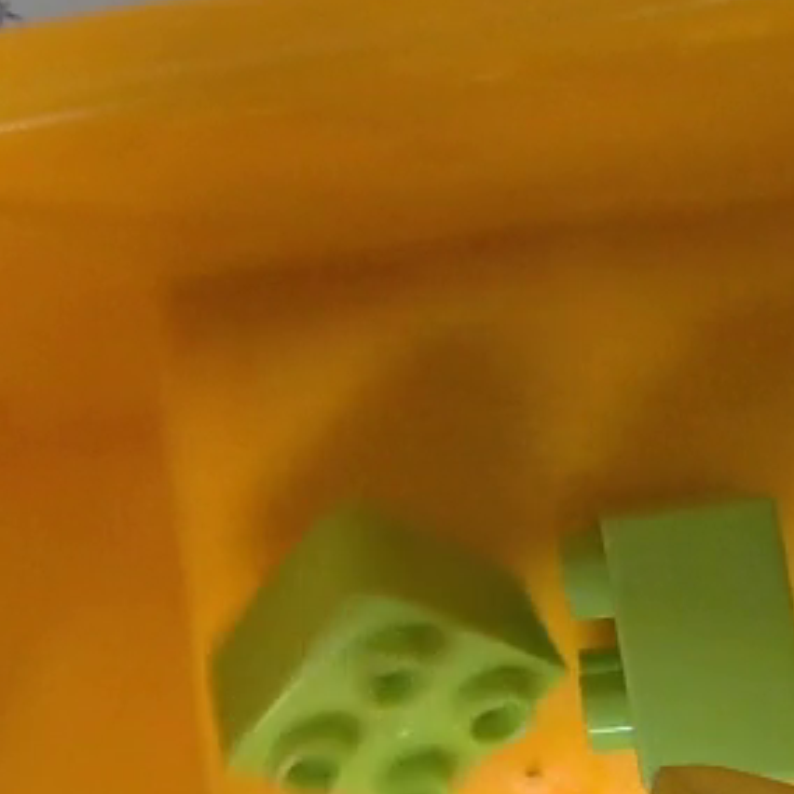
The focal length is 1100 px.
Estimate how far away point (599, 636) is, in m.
0.150
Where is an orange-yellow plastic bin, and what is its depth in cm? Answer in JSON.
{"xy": [767, 191], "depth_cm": 14.4}
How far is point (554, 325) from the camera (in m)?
0.154
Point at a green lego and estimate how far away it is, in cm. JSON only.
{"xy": [387, 658], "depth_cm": 12.2}
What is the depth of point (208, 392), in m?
0.164
